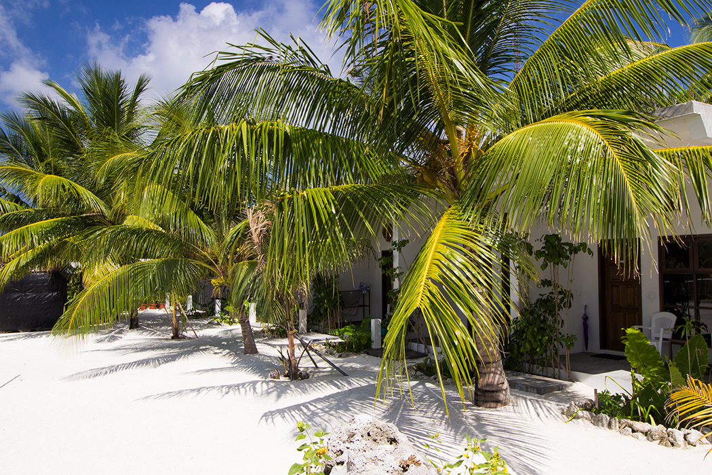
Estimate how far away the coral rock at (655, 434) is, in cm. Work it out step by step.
Endpoints: (646, 435), (666, 429)
Physical span: about 20.1 cm
Span in pixels = sqrt((666 - 646)^2 + (435 - 429)^2) = 21 px
Focal length: about 450 px
Depth = focal length * physical span / span in pixels = 450 * 20.1 / 21 = 430.7 cm
